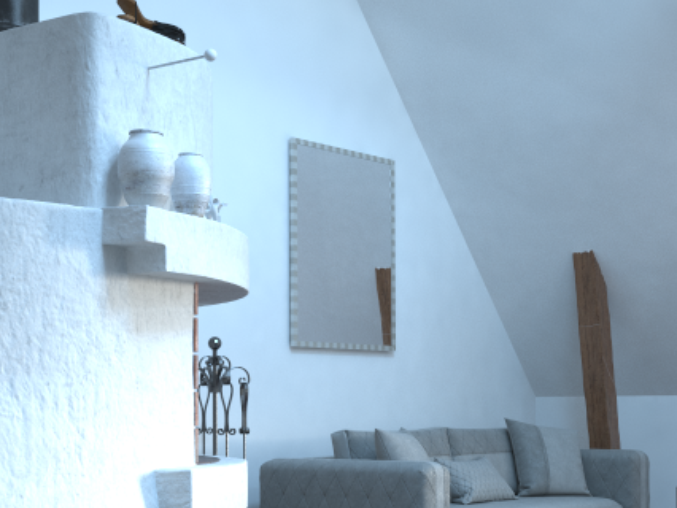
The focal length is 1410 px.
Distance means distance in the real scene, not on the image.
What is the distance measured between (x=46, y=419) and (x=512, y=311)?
530 cm

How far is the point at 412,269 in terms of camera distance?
352 inches

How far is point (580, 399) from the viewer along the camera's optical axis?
978 centimetres

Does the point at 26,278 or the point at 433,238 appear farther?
the point at 433,238

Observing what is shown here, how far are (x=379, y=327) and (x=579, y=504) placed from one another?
5.29 feet

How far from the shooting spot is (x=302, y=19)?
826cm

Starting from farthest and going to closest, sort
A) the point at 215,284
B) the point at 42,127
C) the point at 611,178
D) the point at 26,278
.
the point at 611,178 > the point at 215,284 > the point at 42,127 > the point at 26,278

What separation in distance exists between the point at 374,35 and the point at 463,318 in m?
1.95

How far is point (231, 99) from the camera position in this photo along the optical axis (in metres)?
7.74

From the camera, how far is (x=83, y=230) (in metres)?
5.01

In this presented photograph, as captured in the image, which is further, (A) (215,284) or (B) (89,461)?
(A) (215,284)

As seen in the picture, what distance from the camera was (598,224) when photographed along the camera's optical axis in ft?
28.9

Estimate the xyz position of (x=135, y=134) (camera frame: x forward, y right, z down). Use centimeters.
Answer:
(512, -72, -42)

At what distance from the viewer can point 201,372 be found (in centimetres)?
717

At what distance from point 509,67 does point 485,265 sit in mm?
1582

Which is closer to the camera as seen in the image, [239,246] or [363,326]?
[239,246]

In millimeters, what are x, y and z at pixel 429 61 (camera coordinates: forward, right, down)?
(8685, 558, -1166)

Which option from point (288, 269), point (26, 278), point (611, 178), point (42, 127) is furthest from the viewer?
point (611, 178)

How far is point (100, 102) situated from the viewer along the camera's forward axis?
5152 mm

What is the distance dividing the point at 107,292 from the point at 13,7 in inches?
62.7

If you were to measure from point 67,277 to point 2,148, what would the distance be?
729 millimetres

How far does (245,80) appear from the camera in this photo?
7.84 meters

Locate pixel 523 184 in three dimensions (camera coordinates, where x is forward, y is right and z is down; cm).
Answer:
(890, 116, -43)
